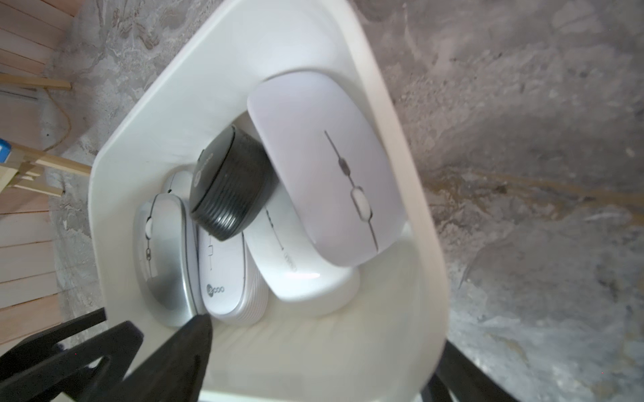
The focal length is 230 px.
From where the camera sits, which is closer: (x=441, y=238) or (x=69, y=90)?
(x=441, y=238)

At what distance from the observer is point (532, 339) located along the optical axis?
0.344 ft

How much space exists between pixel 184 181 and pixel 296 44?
0.451 ft

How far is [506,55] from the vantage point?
0.10 meters

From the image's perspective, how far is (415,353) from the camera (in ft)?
0.25

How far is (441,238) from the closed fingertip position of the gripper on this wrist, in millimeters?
81

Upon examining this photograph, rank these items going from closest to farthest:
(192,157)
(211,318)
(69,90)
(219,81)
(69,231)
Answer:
(219,81) < (211,318) < (192,157) < (69,90) < (69,231)

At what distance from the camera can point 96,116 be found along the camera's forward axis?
0.34 metres

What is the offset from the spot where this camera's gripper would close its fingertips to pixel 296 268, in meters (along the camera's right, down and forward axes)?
(-0.008, -0.014, 0.028)

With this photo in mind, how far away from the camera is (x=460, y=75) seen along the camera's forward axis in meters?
0.11

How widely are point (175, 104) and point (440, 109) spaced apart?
160 mm

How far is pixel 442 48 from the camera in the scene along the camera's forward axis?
0.382ft

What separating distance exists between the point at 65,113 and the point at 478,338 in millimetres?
632

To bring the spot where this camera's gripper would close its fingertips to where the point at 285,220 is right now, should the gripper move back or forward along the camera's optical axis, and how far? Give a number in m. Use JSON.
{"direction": "forward", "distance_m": 0.029}

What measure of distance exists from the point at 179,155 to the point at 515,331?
0.805ft

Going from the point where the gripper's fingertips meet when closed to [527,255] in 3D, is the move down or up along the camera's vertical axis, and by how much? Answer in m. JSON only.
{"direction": "up", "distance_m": 0.026}

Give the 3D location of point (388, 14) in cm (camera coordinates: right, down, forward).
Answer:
(4.6, -9.8, 12.8)

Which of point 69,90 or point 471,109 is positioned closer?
point 471,109

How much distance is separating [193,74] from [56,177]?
0.55 meters

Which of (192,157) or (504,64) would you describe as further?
(192,157)

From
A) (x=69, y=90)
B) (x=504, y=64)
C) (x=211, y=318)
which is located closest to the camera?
(x=504, y=64)

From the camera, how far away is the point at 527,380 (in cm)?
10.6

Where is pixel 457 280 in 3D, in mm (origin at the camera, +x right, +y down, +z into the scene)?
(78, 40, 118)

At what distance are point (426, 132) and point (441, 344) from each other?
0.312 feet

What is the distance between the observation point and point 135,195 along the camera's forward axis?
205mm

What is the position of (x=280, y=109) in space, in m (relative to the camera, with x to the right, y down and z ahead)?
(-0.014, -0.040, 0.109)

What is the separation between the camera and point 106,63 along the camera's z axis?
312 mm
